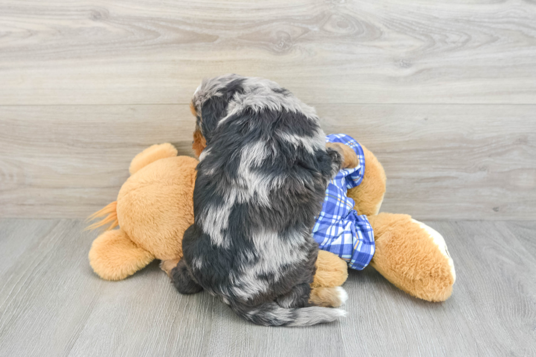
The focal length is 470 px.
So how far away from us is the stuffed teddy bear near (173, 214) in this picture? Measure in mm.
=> 572 mm
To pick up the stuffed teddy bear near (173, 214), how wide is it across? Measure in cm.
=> 17.9 cm
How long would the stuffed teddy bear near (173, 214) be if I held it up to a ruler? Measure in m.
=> 0.430 m
